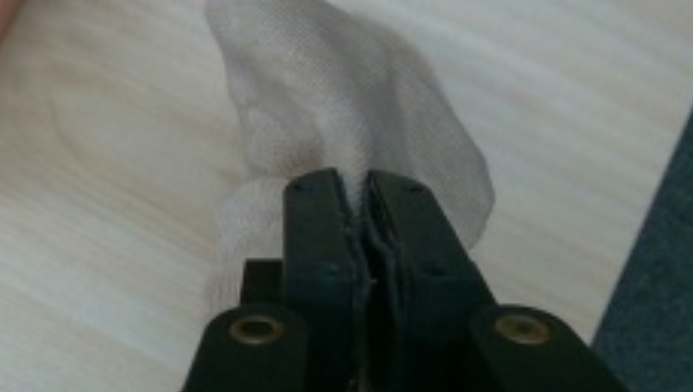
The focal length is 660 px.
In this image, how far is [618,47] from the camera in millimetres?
252

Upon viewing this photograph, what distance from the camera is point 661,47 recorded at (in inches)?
9.99

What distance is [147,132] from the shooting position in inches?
9.14

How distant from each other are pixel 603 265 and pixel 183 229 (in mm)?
151

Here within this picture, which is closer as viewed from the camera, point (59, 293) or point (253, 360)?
point (253, 360)

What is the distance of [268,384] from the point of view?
2.52 inches

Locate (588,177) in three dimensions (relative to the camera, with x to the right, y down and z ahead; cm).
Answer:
(8.7, -0.7, 24.7)

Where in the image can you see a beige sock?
[320,95]

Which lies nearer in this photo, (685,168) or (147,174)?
(147,174)

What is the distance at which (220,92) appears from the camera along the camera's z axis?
9.28 inches

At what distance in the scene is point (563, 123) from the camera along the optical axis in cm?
24.8

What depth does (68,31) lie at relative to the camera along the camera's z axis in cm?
23.2

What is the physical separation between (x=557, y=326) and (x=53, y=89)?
0.208 m

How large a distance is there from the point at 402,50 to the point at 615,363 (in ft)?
2.662

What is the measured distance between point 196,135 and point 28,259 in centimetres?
7.3

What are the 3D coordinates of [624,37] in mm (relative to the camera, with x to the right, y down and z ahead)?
(103, -59, 253)

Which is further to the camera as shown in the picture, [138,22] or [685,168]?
[685,168]

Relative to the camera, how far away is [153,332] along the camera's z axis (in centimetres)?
22.8
